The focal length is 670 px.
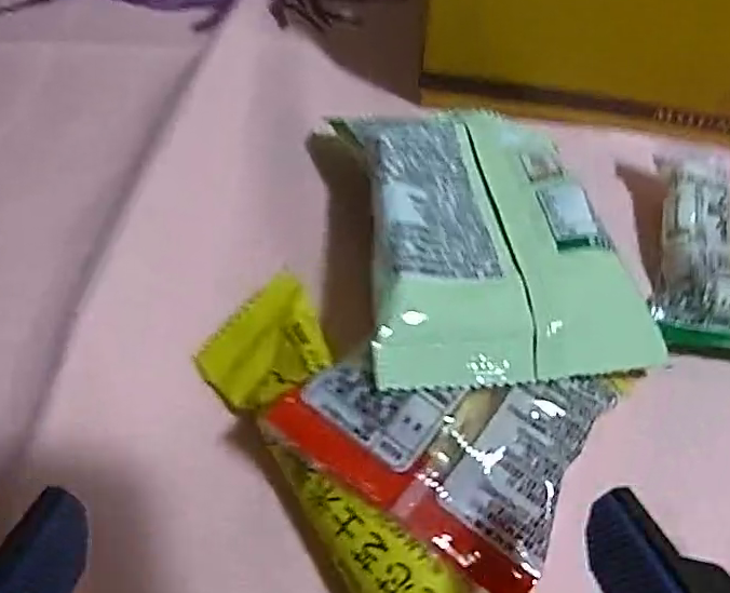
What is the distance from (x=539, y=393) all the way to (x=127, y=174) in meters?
0.157

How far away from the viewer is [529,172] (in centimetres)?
18.6

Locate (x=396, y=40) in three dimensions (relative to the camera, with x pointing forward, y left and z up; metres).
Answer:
(0.264, -0.014, 0.107)

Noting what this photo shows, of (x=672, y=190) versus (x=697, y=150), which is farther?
(x=697, y=150)

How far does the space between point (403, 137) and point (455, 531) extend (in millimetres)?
104

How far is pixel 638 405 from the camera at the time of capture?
0.177 metres

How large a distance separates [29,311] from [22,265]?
0.78 inches

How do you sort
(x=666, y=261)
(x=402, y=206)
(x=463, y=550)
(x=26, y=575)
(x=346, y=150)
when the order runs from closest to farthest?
(x=26, y=575) → (x=463, y=550) → (x=402, y=206) → (x=666, y=261) → (x=346, y=150)

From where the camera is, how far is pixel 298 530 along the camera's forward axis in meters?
0.156

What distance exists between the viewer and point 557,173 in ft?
0.612

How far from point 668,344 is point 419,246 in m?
0.088

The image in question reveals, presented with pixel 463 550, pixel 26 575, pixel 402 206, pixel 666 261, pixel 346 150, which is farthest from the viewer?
pixel 346 150

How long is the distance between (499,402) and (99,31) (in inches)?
9.55

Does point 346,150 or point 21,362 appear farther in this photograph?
point 346,150

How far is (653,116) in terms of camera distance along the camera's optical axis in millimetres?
227

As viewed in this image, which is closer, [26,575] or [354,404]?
[26,575]

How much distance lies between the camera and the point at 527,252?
16.9 cm

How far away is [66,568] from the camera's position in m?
0.095

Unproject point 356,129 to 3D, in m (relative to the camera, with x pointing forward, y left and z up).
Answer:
(0.188, 0.002, 0.048)

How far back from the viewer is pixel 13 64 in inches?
10.25

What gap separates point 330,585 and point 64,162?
17.6cm

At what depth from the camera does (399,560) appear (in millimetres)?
135

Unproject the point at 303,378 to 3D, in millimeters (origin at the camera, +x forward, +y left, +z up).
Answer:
(159, 15, -20)
